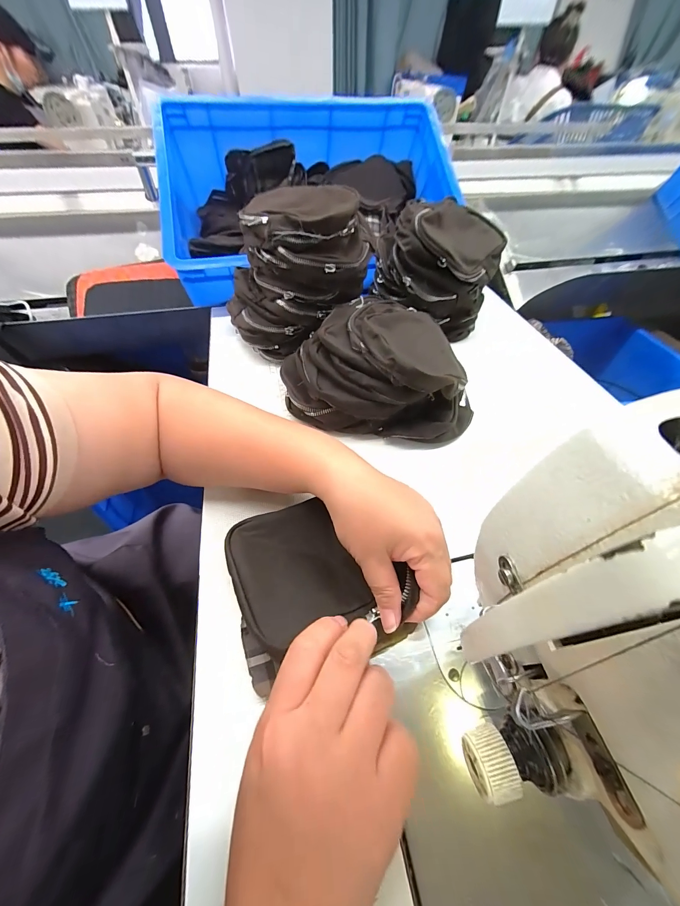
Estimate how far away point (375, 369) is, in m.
0.326
